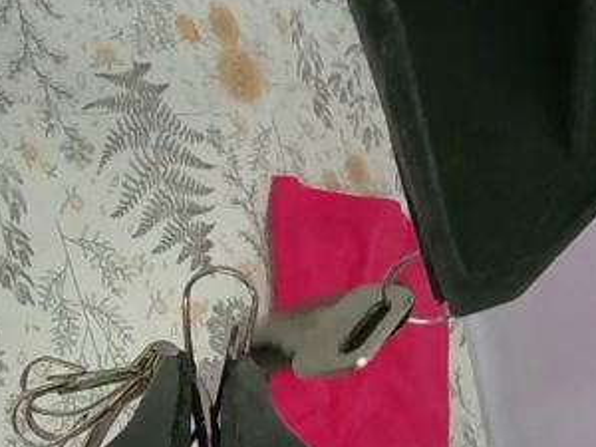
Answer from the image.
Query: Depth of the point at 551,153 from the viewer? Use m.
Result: I'd estimate 0.115m.
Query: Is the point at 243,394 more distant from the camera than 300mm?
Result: Nope.
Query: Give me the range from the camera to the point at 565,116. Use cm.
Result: About 10.9cm.
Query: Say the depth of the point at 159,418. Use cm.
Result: I'd say 10.5cm.
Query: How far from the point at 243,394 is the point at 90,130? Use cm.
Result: Straight line: 41.0cm.
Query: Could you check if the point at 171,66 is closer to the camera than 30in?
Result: Yep.
